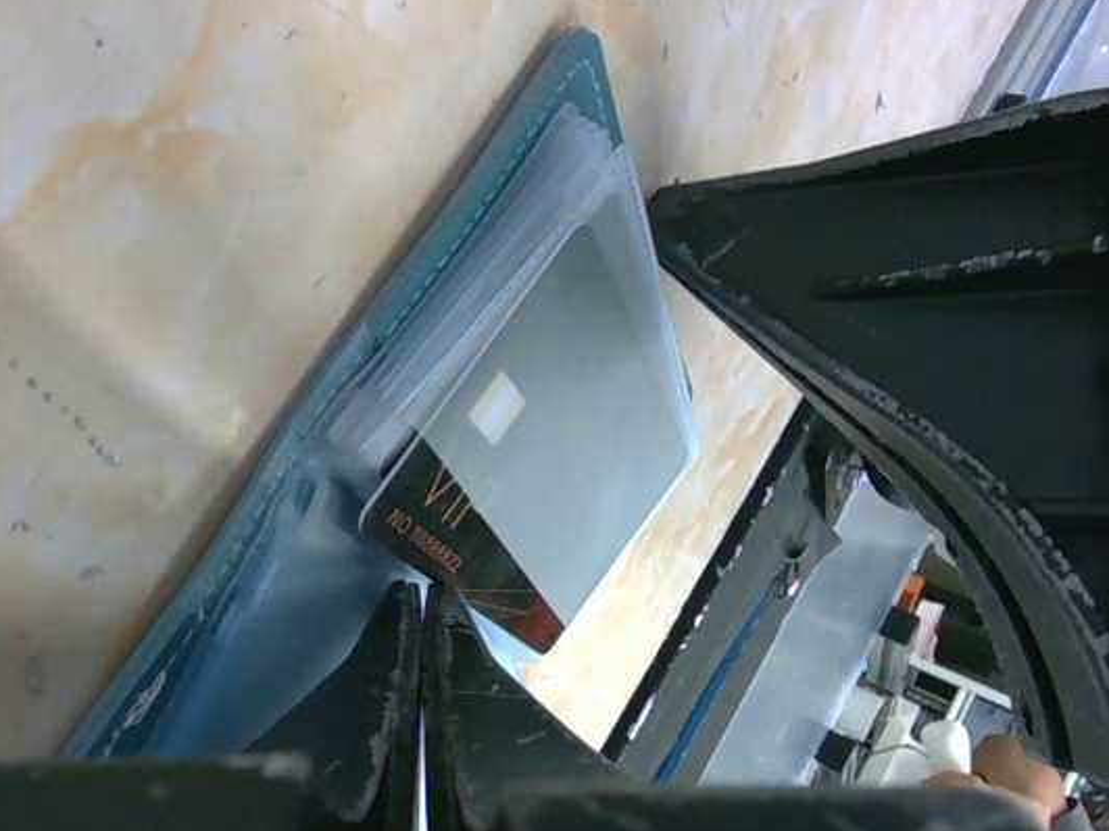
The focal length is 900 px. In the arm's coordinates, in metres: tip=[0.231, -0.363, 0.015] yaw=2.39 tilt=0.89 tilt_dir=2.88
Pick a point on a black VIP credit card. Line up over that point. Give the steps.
Black VIP credit card: pixel (424, 519)
Where the gripper would land: (393, 590)
Offset right in the picture ≈ -0.004 m
Offset up in the picture ≈ 0.019 m
Picture right, in the arm's axes = (cos(yaw), sin(yaw)) = (cos(2.39), sin(2.39)) = (-0.731, 0.683)
Picture up, in the arm's axes = (-sin(yaw), cos(yaw)) = (-0.683, -0.731)
Move = offset right × picture right + offset up × picture up = -0.004 × (-0.731, 0.683) + 0.019 × (-0.683, -0.731) = (-0.010, -0.017) m
Target = tip + move = (0.231, -0.363) + (-0.010, -0.017) = (0.221, -0.380) m
Distance to move = √((-0.010)² + (-0.017)²) = 0.01972 m
Lined up already (within 0.02 m)? 0.01972 < 0.02, so yes
